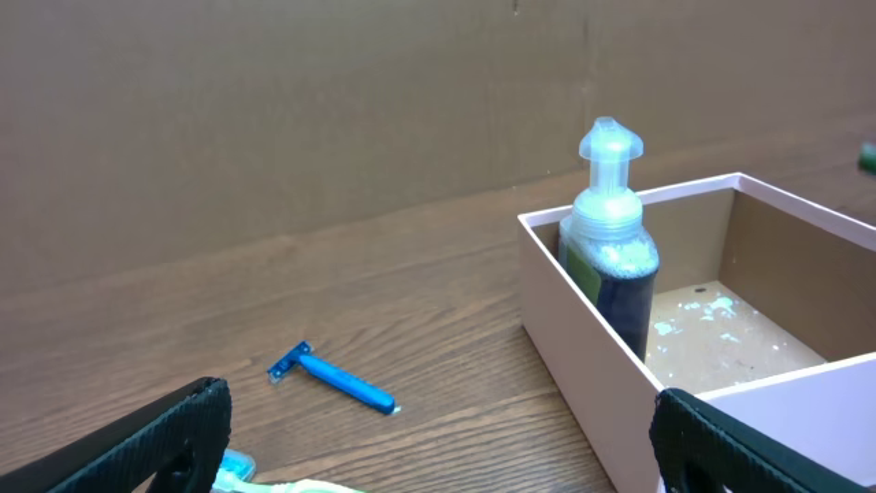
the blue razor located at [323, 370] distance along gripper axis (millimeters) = 193
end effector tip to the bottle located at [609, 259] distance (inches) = 8.1
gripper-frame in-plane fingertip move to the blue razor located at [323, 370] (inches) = left by 3.5 and down by 6.3
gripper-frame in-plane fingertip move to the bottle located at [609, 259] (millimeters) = right by 104 and down by 53
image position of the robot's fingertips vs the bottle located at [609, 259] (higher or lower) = lower
